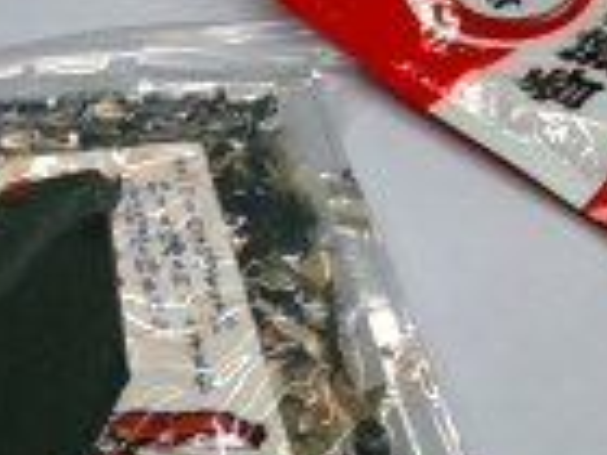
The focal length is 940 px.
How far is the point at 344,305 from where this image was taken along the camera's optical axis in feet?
0.757

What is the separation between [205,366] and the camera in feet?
0.698

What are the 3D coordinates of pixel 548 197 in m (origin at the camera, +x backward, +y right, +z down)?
(-0.276, 0.074, -0.009)

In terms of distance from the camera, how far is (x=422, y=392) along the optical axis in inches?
8.49

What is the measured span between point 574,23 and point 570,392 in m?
0.154

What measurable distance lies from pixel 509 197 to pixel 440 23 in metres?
0.077

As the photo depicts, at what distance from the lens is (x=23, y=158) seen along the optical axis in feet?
0.847

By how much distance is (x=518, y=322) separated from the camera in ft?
0.794

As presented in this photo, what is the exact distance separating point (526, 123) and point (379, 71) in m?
0.051

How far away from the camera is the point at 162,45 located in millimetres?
302

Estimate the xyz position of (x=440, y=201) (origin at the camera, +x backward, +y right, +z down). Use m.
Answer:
(-0.274, 0.041, -0.007)

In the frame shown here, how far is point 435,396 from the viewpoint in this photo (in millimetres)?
216

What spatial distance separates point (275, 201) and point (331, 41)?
8.1cm

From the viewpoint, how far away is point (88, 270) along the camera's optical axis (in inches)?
3.87

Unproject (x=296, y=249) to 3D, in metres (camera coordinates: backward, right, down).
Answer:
(-0.242, -0.001, 0.006)

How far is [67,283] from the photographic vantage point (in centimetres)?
9.3
